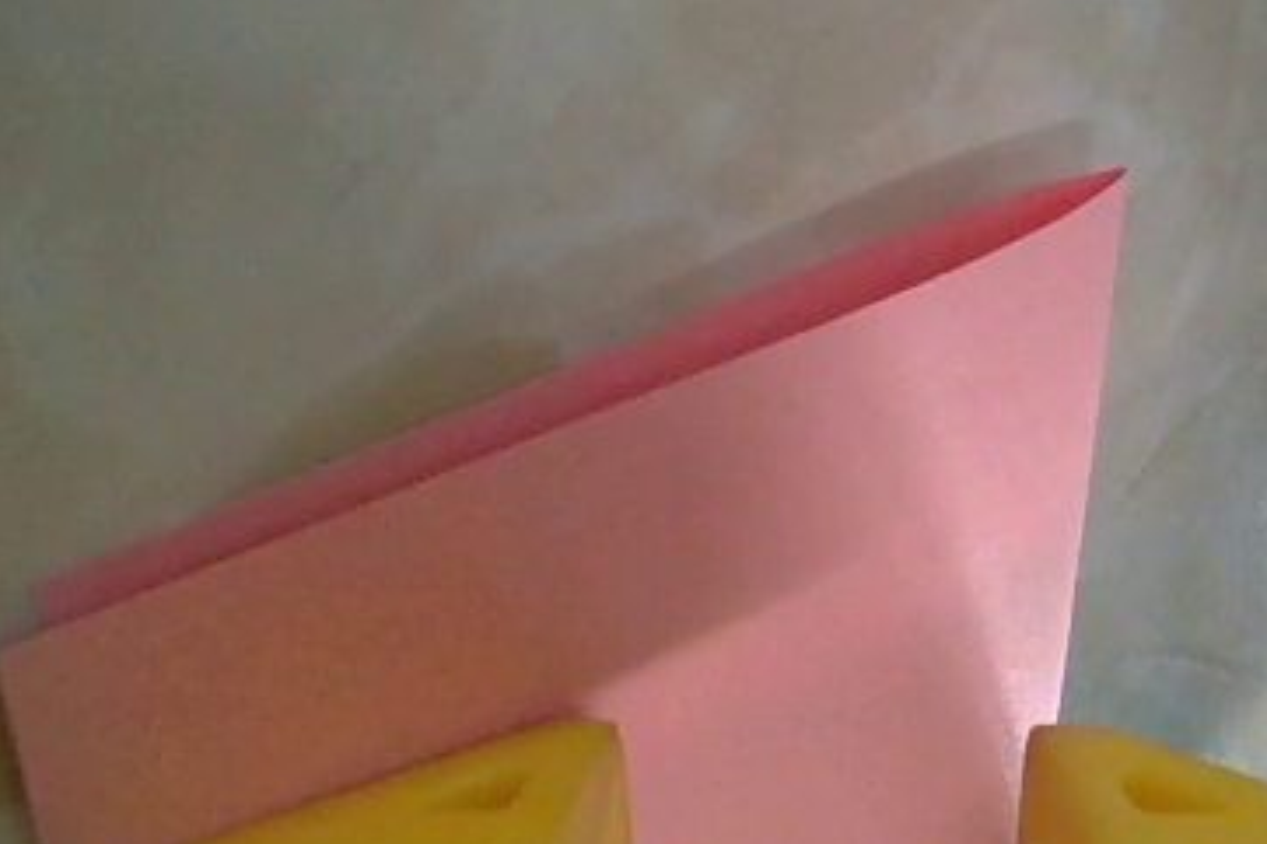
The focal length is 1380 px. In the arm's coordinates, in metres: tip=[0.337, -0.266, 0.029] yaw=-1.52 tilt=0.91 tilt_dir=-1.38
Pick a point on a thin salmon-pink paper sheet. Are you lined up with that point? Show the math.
Thin salmon-pink paper sheet: at (775, 537)
Going straight down, the gripper lands at: (665, 706)
Error right in the picture ≈ 0.011 m
Error up in the picture ≈ 0.008 m
Picture right, in the arm's axes = (cos(yaw), sin(yaw)) = (cos(-1.52), sin(-1.52)) = (0.051, -0.999)
Picture up, in the arm's axes = (-sin(yaw), cos(yaw)) = (0.999, 0.051)
Move = error right * picture right + error up * picture up = 0.011 * (0.051, -0.999) + 0.008 * (0.999, 0.051) = (0.009, -0.011) m
Target = tip + move = (0.337, -0.266) + (0.009, -0.011) = (0.346, -0.277) m
Distance to move = sqrt(0.009^2 + (-0.011)^2) = 0.014 m
Lined up (within 0.02 m)? 0.014 < 0.02, so yes
